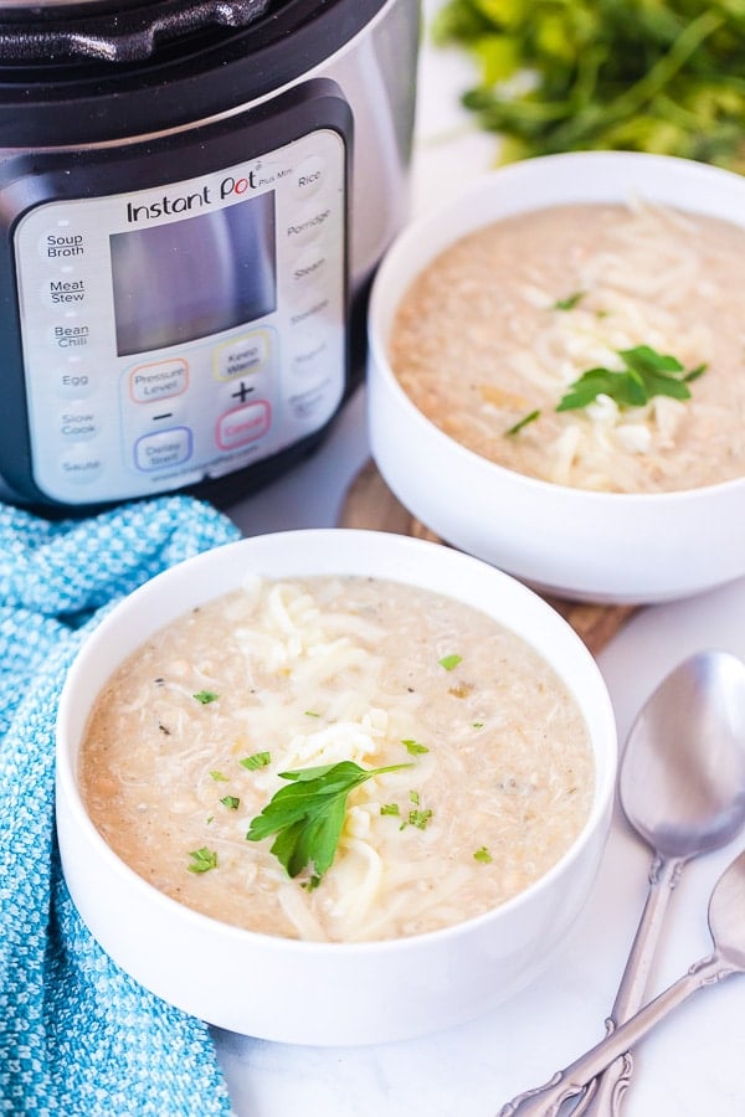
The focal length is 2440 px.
The segment joining the wooden board near (401, 521) and the green parsley sprig near (627, 382) has a length of nine centimetres.
The actual distance between the parsley leaf garnish near (311, 816) and the white ceramic bowl near (291, 966) is close to four centimetres.
The distance between the lens and the creamy soup near (334, 713) is sixty-seven centimetres.
From where the picture was taken, pixel (414, 273) is about eighty centimetres away.
The vector from the creamy soup near (334, 713) to the bowl of white chicken chili near (335, 787) has a length of four centimetres.
Judging by eye, the parsley leaf garnish near (311, 816) is sixty-three centimetres from the camera.
Looking at the green parsley sprig near (627, 382) and the white ceramic bowl near (291, 966), what sits nearer the lens is the white ceramic bowl.
